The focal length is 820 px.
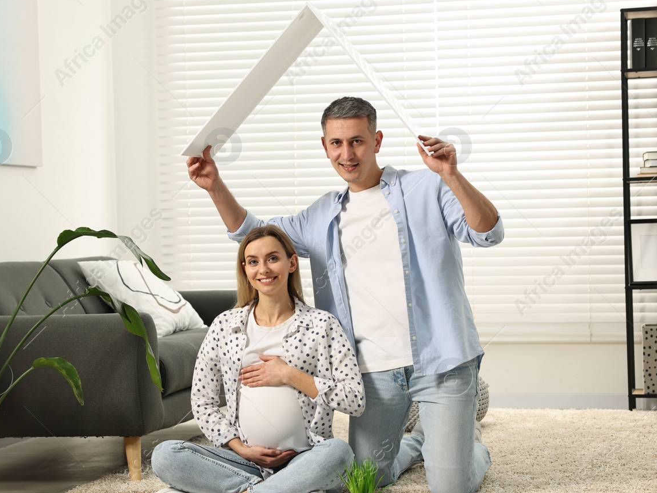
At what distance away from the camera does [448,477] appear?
7.64ft

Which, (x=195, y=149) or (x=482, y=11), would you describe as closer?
(x=195, y=149)

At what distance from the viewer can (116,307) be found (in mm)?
2521

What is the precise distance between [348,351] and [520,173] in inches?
85.9

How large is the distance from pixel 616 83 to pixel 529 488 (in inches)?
95.7

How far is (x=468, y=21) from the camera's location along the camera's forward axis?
14.0 feet

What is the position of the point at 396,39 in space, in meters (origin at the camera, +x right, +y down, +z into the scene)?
(0.36, -1.08, 4.35)

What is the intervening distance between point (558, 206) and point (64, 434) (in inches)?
104

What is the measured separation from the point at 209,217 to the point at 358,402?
249 cm

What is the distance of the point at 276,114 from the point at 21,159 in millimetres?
1380

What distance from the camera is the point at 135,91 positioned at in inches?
183

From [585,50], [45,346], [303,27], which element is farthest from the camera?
[585,50]

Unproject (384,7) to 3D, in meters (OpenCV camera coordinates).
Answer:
(0.30, -1.26, 4.36)

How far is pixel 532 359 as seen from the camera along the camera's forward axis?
4.23 metres

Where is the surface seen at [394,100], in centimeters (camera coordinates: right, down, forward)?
(17, -36, 206)

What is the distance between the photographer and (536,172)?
4.19m

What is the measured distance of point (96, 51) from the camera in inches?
178

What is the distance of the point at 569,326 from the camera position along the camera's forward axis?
4177mm

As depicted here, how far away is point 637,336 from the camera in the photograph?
13.4ft

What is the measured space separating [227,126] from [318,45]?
2256 millimetres

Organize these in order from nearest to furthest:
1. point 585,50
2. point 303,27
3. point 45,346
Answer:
point 303,27 → point 45,346 → point 585,50

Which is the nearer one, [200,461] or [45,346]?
[200,461]
